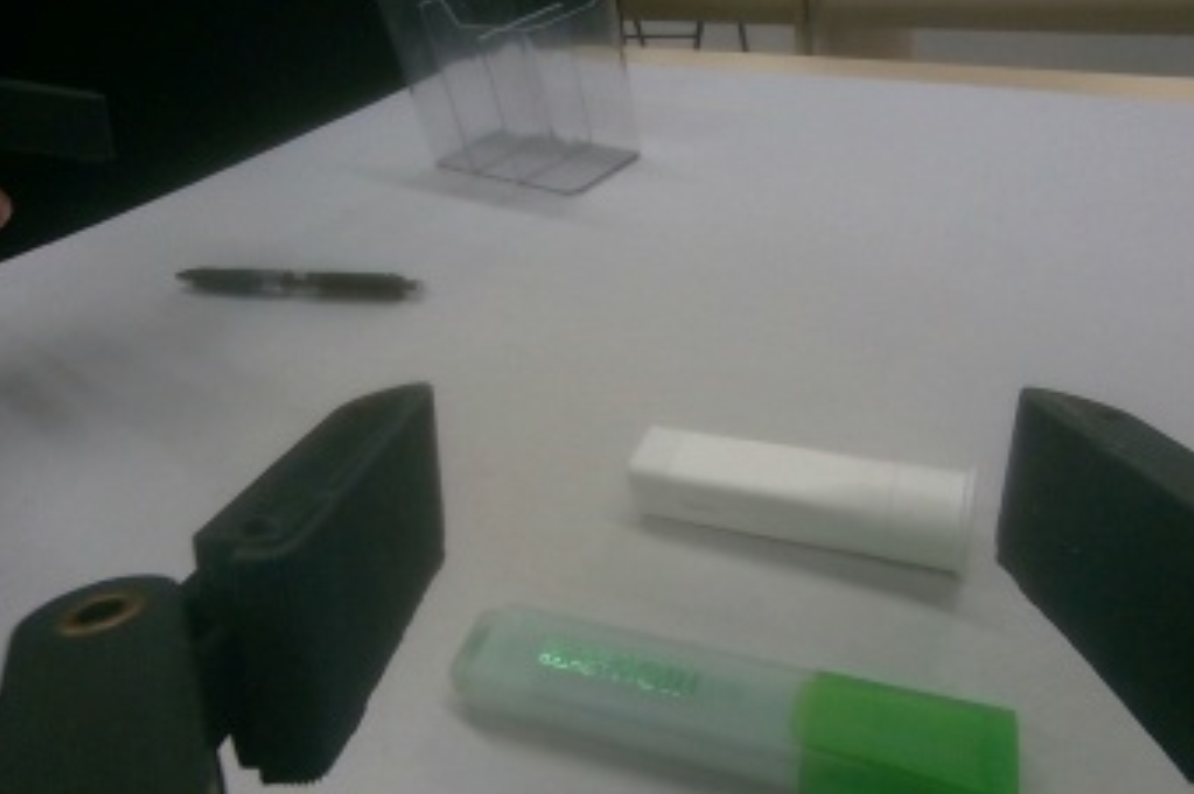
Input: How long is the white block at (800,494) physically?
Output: 8.8 cm
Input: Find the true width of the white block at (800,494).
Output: 2.4 cm
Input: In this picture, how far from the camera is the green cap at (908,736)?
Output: 14.6 cm
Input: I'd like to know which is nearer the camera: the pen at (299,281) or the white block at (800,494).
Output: the white block
